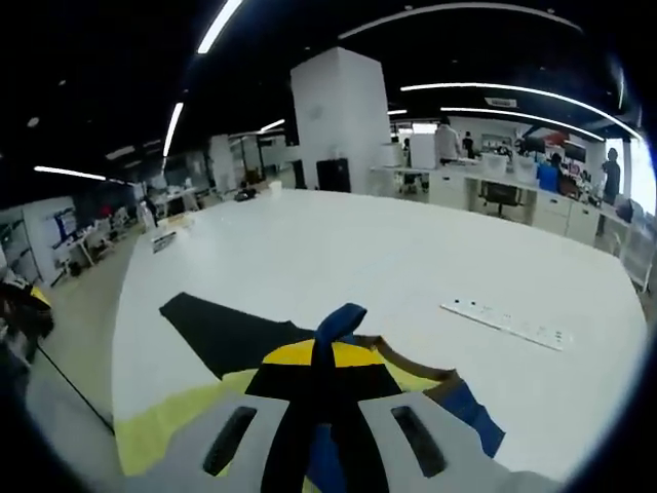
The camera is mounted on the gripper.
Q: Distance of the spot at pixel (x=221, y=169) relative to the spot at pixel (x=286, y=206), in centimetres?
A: 544.7 centimetres
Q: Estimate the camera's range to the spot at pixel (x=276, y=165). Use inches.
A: 225.3 inches
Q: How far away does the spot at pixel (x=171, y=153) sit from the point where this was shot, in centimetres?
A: 437.1 centimetres
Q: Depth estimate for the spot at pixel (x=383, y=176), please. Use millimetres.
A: 2985 millimetres
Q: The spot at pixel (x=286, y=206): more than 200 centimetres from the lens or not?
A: nope
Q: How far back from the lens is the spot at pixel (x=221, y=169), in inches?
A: 211.1 inches
